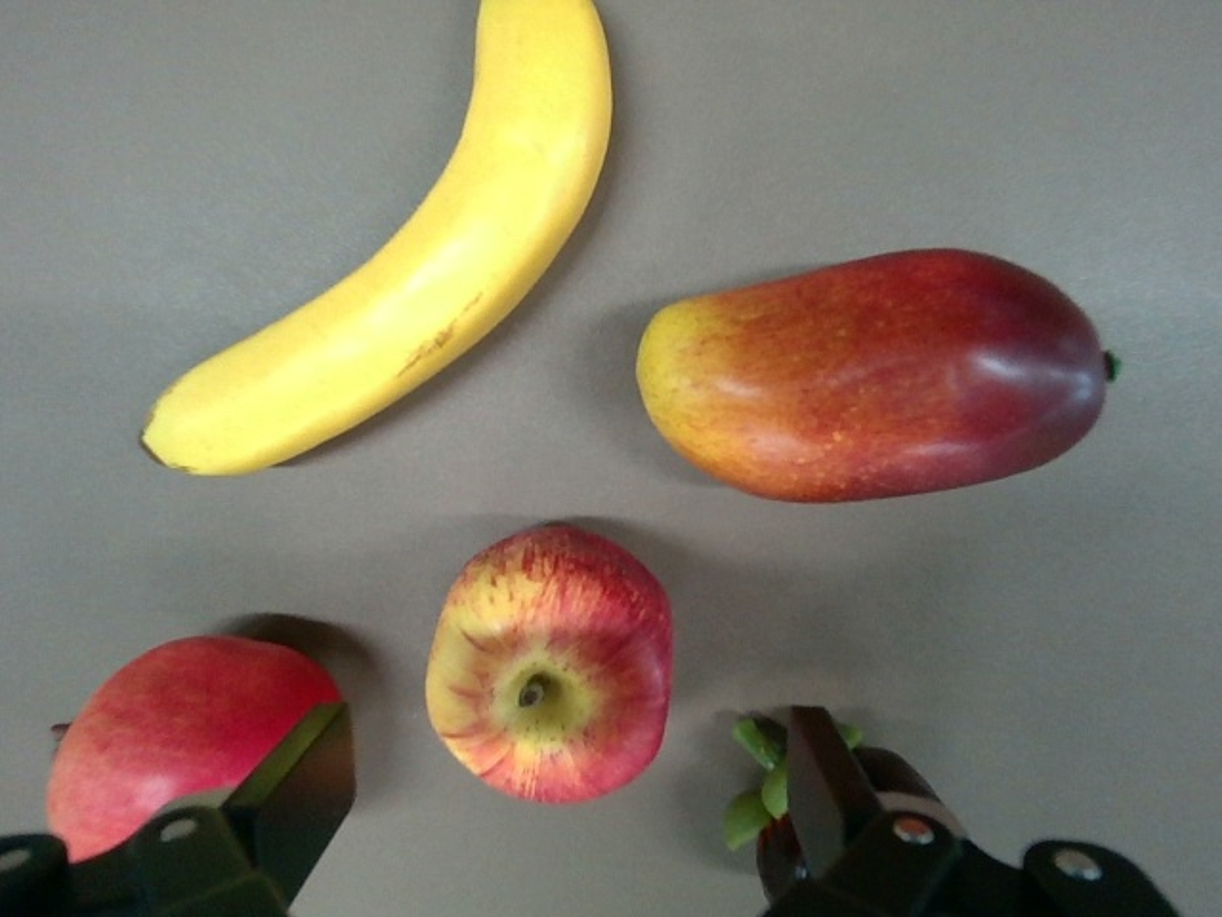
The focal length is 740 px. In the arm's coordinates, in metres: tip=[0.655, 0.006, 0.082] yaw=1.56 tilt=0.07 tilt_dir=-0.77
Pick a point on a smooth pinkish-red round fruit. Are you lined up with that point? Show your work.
Smooth pinkish-red round fruit: at (184, 721)
Going straight down, the gripper lands at: (581, 697)
Offset right in the picture ≈ -0.110 m
Offset up in the picture ≈ -0.010 m
Picture right, in the arm's axes = (cos(yaw), sin(yaw)) = (cos(1.56), sin(1.56)) = (0.011, 1.000)
Picture up, in the arm's axes = (-sin(yaw), cos(yaw)) = (-1.000, 0.011)
Move = offset right × picture right + offset up × picture up = -0.110 × (0.011, 1.000) + (-0.010) × (-1.000, 0.011) = (0.009, -0.110) m
New position = tip + move = (0.655, 0.006) + (0.009, -0.110) = (0.664, -0.104) m
Distance to move = √(0.009² + (-0.110)²) = 0.110 m
Lined up (within 0.02 m)? 0.110 ≥ 0.02, so no
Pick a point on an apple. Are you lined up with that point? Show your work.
Apple: at (548, 660)
Going straight down, the gripper lands at: (581, 697)
Offset right in the picture ≈ -0.008 m
Offset up in the picture ≈ 0.010 m
Picture right, in the arm's axes = (cos(yaw), sin(yaw)) = (cos(1.56), sin(1.56)) = (0.011, 1.000)
Picture up, in the arm's axes = (-sin(yaw), cos(yaw)) = (-1.000, 0.011)
Move = offset right × picture right + offset up × picture up = -0.008 × (0.011, 1.000) + 0.010 × (-1.000, 0.011) = (-0.010, -0.008) m
New position = tip + move = (0.655, 0.006) + (-0.010, -0.008) = (0.645, -0.002) m
Distance to move = √((-0.010)² + (-0.008)²) = 0.013 m
Lined up (within 0.02 m)? 0.013 < 0.02, so yes
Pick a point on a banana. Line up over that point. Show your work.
Banana: at (340, 358)
Going straight down, the gripper lands at: (581, 697)
Offset right in the picture ≈ -0.066 m
Offset up in the picture ≈ 0.087 m
Picture right, in the arm's axes = (cos(yaw), sin(yaw)) = (cos(1.56), sin(1.56)) = (0.011, 1.000)
Picture up, in the arm's axes = (-sin(yaw), cos(yaw)) = (-1.000, 0.011)
Move = offset right × picture right + offset up × picture up = -0.066 × (0.011, 1.000) + 0.087 × (-1.000, 0.011) = (-0.088, -0.065) m
New position = tip + move = (0.655, 0.006) + (-0.088, -0.065) = (0.567, -0.059) m
Distance to move = √((-0.088)² + (-0.065)²) = 0.109 m
Already lined up (within 0.02 m)? 0.109 ≥ 0.02, so no
